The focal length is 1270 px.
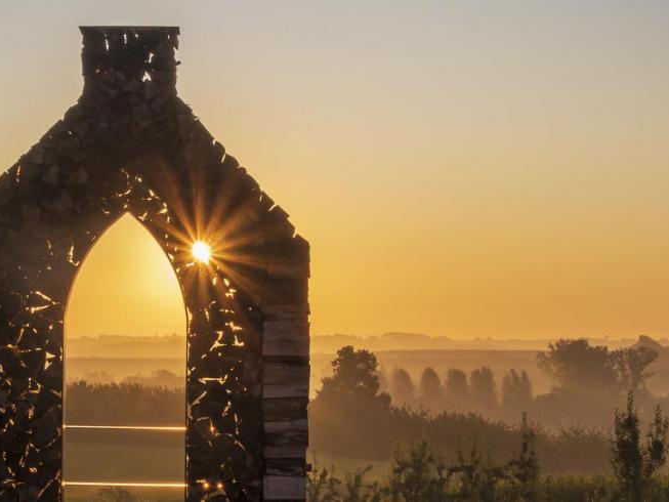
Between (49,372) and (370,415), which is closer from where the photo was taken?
(49,372)

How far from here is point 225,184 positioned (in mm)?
11916

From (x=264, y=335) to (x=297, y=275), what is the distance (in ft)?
2.07

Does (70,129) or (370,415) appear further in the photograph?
(370,415)

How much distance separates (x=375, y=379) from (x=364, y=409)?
5.11 feet

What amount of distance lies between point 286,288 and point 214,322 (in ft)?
3.88

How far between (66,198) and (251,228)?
1.94 meters

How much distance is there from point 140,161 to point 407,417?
111 ft

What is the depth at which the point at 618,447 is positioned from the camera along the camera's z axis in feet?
74.0

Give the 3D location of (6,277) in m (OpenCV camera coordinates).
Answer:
(-3.17, 0.25, 12.15)

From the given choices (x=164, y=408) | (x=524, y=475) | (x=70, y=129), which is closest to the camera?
(x=70, y=129)

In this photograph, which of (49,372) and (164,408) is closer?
(49,372)

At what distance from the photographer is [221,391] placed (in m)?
12.4

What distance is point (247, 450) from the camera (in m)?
12.0

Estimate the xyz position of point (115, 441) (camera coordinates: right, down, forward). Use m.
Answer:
(-6.20, 5.38, 35.69)

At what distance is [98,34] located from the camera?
478 inches

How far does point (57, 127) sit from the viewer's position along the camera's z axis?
39.3ft

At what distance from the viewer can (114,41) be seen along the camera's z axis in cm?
1209

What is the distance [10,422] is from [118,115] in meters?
3.20

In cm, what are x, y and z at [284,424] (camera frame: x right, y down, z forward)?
(-46, 158, 1157)

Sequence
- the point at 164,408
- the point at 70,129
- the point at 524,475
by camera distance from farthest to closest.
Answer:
1. the point at 164,408
2. the point at 524,475
3. the point at 70,129

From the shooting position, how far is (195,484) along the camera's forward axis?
40.9 feet

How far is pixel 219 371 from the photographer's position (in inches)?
493
